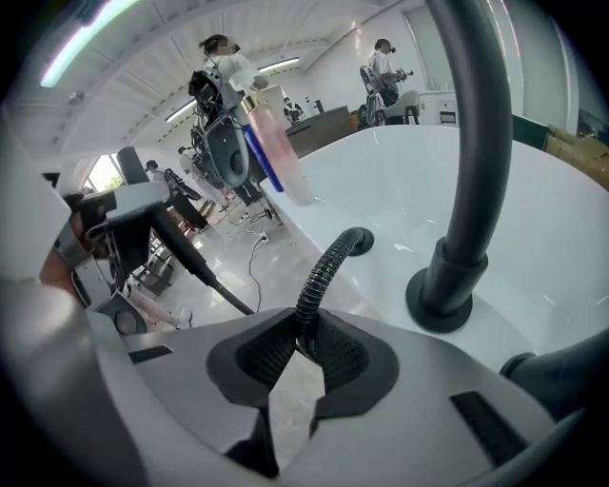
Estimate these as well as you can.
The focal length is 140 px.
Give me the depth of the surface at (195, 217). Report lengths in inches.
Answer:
About 98.3in
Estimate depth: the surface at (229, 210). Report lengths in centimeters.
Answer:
About 267.5cm
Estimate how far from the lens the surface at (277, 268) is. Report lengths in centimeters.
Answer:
About 102.1cm
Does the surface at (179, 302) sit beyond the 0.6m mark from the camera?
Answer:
Yes
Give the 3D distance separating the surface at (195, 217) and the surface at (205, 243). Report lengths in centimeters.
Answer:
About 91.6cm
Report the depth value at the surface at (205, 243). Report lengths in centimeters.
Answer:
About 205.1cm
